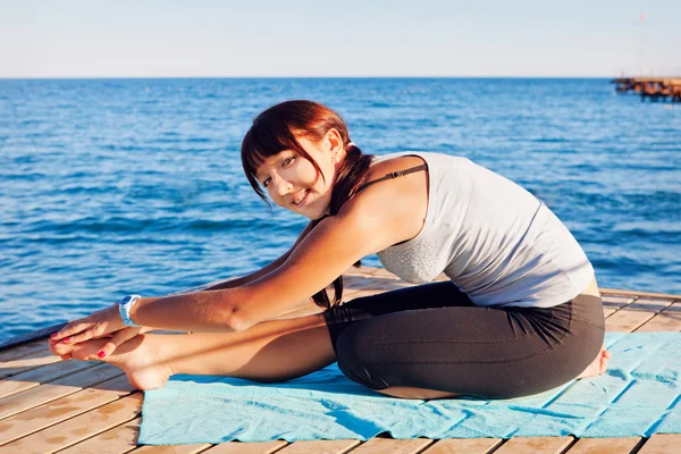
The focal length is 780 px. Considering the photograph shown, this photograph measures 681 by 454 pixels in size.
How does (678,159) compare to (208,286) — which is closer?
(208,286)

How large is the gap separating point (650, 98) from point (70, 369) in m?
59.8

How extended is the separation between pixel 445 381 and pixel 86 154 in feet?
71.9

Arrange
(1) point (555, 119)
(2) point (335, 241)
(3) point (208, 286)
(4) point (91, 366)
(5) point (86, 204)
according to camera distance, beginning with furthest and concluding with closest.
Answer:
(1) point (555, 119)
(5) point (86, 204)
(3) point (208, 286)
(4) point (91, 366)
(2) point (335, 241)

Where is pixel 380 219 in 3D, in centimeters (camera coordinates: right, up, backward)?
(12, 2, -236)

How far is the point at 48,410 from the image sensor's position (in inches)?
111

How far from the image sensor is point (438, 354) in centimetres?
257

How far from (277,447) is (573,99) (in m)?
63.8

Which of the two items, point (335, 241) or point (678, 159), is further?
point (678, 159)

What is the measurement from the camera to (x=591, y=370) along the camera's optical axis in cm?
295

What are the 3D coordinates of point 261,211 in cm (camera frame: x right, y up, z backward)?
(-142, 28, -1410)

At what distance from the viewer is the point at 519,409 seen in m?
2.65

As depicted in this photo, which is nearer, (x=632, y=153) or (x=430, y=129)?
(x=632, y=153)

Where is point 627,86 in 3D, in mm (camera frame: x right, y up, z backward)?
(25511, 12478, -69750)

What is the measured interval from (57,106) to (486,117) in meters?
27.2

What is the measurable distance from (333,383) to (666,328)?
1.74 meters

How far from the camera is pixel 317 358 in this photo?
2.92 m

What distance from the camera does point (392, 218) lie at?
237 cm

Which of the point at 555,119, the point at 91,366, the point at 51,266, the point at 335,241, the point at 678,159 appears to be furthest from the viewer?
the point at 555,119

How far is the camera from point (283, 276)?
2.38 m

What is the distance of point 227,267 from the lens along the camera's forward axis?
9.91 m

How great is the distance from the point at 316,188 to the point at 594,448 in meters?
1.16

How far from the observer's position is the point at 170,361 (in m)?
2.95
